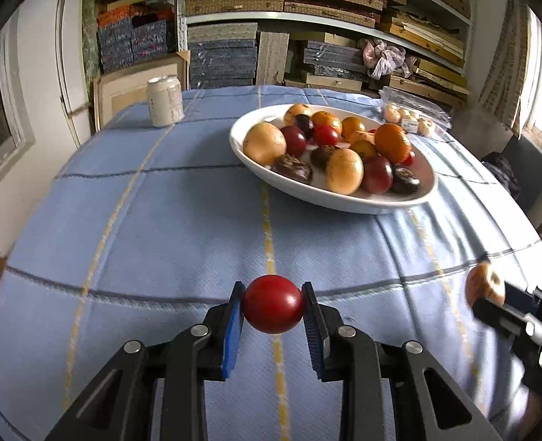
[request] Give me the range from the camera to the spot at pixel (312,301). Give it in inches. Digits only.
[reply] 3.9
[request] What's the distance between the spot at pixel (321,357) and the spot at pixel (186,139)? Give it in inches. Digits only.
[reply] 12.8
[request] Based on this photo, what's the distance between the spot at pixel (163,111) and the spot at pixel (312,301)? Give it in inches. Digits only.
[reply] 14.9
